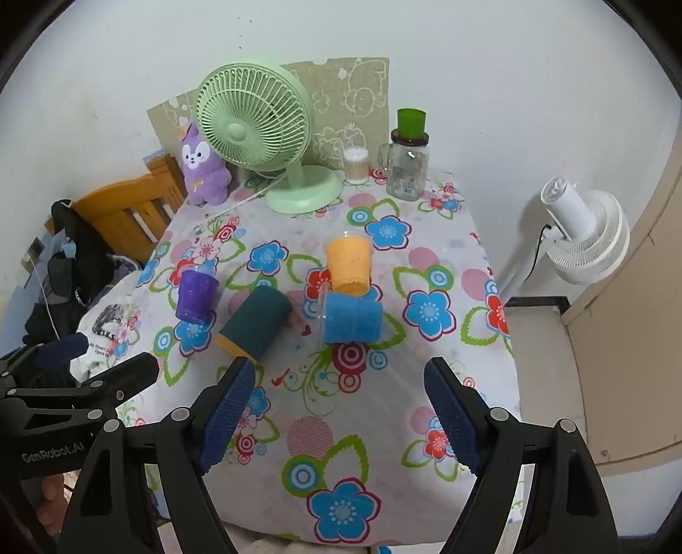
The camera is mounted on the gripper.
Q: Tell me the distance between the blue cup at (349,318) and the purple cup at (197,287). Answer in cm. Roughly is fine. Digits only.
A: 24
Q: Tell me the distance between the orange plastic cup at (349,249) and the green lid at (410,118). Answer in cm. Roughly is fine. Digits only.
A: 27
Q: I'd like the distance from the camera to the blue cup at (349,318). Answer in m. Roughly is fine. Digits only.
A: 0.31
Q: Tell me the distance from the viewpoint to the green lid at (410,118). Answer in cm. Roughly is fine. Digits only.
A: 38
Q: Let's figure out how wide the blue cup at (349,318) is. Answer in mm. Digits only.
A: 78
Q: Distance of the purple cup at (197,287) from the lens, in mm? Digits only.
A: 367
